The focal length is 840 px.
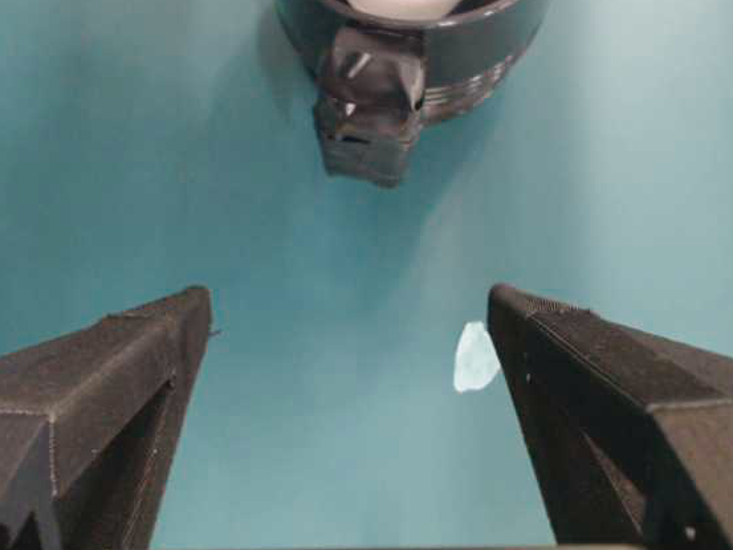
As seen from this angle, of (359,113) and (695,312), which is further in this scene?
(695,312)

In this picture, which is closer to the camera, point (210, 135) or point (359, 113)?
point (359, 113)

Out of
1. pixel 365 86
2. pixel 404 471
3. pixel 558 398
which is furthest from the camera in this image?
pixel 404 471

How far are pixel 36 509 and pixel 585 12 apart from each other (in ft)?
0.668

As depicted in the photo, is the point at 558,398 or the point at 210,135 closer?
the point at 558,398

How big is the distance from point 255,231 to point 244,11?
0.066 metres

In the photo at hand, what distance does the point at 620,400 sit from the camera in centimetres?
10.1

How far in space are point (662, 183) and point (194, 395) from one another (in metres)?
0.139

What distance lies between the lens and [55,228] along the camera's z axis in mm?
231

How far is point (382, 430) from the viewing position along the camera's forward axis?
22.0 centimetres

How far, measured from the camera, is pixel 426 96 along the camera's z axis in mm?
208

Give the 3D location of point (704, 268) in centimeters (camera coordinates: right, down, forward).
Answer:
(9.1, -0.2, 22.7)

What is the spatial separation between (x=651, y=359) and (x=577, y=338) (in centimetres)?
1.3

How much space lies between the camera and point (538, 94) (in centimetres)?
23.7

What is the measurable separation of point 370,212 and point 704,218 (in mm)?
91

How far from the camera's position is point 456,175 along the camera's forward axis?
233 millimetres

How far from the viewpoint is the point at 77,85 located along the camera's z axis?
0.239 meters

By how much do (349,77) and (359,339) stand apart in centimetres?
8.1

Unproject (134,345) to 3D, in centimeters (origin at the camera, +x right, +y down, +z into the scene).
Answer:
(-3.4, 1.0, 12.5)

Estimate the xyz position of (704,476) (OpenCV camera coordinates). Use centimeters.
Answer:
(3.5, 2.1, 8.7)

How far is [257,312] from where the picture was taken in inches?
8.92

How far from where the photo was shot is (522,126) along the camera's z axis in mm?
235

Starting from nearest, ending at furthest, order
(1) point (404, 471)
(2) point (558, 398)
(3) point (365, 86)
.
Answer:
1. (2) point (558, 398)
2. (3) point (365, 86)
3. (1) point (404, 471)
